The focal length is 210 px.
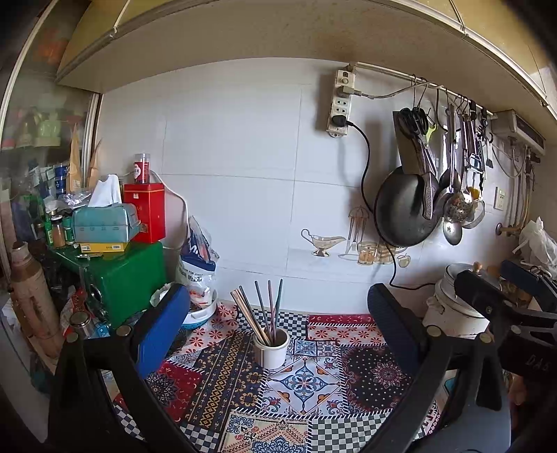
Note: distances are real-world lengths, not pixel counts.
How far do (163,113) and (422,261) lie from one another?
3.373 feet

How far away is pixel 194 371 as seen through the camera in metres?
0.428

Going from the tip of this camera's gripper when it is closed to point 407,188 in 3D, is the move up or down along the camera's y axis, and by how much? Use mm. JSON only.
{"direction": "up", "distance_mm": 128}

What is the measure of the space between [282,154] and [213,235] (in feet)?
1.079

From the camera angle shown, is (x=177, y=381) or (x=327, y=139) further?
(x=327, y=139)

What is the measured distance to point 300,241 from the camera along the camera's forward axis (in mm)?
639

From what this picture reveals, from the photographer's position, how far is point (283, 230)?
2.089 feet

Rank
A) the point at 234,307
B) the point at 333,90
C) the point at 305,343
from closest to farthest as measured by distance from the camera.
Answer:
the point at 333,90 < the point at 305,343 < the point at 234,307

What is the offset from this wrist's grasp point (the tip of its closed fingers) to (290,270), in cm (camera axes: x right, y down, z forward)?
(3.7, 10.8, 53.3)

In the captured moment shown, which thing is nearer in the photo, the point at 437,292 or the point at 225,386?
the point at 225,386

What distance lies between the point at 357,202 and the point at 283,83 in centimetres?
41.6

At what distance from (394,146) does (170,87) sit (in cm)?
76.2

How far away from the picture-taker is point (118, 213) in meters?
0.472

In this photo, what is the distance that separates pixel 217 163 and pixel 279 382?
63.7 cm

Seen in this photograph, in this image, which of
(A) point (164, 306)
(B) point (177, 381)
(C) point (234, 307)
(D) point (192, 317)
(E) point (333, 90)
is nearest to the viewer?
(A) point (164, 306)

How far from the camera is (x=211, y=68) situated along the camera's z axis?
0.541 m

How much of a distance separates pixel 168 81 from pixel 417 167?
841 millimetres

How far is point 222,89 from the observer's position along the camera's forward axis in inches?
21.93

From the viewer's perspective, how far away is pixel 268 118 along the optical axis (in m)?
0.567

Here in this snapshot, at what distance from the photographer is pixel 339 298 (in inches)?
26.28

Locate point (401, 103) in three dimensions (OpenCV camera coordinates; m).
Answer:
(0.375, -0.370, 0.500)

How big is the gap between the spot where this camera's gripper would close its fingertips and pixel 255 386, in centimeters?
46.5

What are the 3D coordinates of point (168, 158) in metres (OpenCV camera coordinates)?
(-0.369, -0.222, 0.626)

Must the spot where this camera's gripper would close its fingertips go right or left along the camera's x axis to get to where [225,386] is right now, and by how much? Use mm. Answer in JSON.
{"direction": "left", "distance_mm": 131}

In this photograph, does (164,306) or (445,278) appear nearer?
(164,306)

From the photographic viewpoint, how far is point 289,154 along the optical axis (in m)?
0.585

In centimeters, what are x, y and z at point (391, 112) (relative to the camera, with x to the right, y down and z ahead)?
(33.6, -33.4, 51.3)
